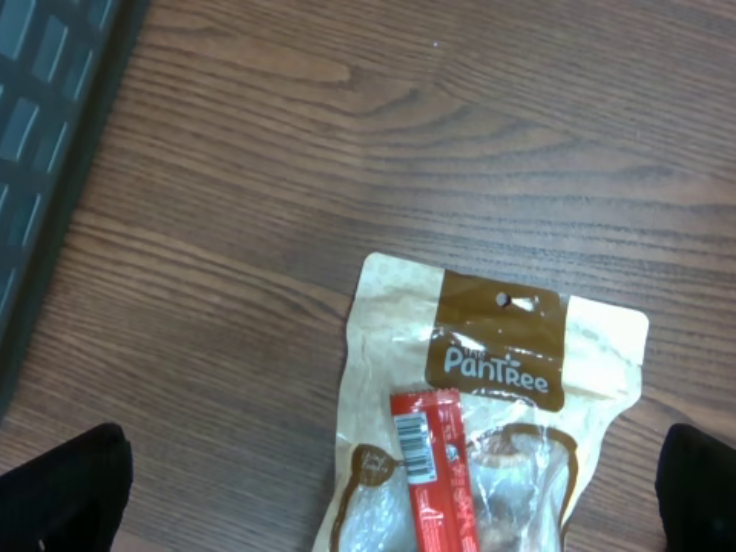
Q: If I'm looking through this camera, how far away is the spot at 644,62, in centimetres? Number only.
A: 27
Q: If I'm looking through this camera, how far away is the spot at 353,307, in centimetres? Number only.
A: 27
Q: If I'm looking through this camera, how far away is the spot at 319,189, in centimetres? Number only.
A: 28
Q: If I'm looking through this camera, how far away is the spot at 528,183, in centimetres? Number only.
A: 27
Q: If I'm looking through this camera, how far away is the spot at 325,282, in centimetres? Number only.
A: 28
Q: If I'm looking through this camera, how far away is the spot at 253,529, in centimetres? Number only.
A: 27
